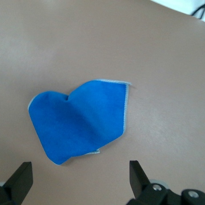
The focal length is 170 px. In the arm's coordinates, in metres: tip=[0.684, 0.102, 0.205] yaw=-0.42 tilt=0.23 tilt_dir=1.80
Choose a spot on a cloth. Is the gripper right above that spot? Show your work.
Cloth: pixel (78, 121)
Going straight down, the gripper lands at: (99, 137)
Gap right in the image ≈ -0.042 m
Gap up in the image ≈ 0.034 m
Image right, in the arm's axes = (cos(yaw), sin(yaw)) = (cos(-0.42), sin(-0.42)) = (0.913, -0.408)
Image up, in the arm's axes = (-sin(yaw), cos(yaw)) = (0.408, 0.913)
Move = gap right × image right + gap up × image up = -0.042 × (0.913, -0.408) + 0.034 × (0.408, 0.913) = (-0.024, 0.048) m
Goal = tip + move = (0.684, 0.102) + (-0.024, 0.048) = (0.660, 0.150) m
Distance to move = √((-0.024)² + 0.048²) = 0.054 m
Lined up (within 0.02 m)? 0.054 ≥ 0.02, so no
